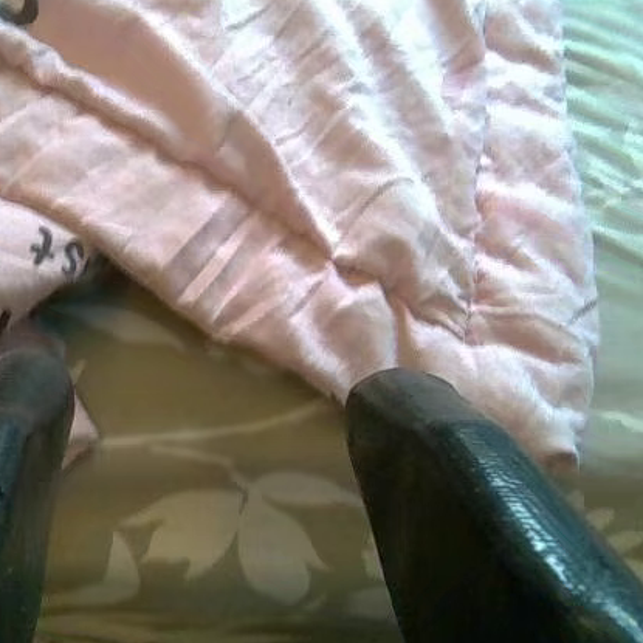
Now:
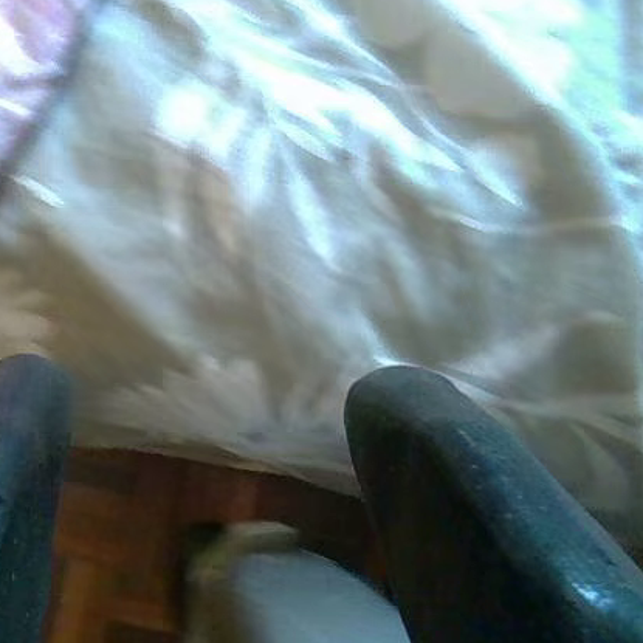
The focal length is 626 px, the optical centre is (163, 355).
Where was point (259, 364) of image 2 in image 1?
out of view
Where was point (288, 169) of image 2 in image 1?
out of view
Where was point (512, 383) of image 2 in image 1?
out of view
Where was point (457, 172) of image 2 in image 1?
out of view
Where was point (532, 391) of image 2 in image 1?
out of view
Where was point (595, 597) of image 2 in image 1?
on the gripper
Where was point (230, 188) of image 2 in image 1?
out of view
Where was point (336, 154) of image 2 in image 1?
out of view
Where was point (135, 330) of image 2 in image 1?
out of view
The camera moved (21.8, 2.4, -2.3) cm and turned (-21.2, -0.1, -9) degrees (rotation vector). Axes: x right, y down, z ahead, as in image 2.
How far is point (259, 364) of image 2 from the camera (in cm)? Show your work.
In image 1: out of view, so can't triangulate
Estimated depth: about 26.7 cm
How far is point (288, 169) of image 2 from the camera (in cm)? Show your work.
In image 1: out of view, so can't triangulate
Estimated depth: about 25.0 cm
